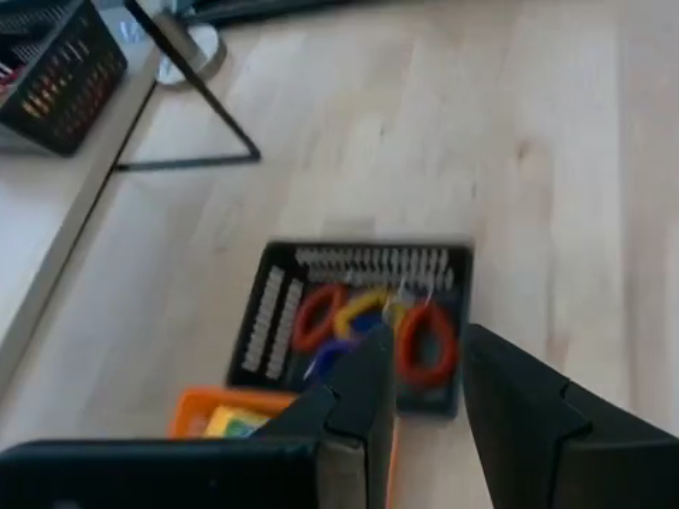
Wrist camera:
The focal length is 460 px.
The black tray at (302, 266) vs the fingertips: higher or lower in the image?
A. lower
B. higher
B
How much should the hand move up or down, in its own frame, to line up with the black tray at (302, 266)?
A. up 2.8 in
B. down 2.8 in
B
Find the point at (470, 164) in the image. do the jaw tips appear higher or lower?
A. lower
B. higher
A
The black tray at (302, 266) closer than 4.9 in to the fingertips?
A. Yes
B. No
B
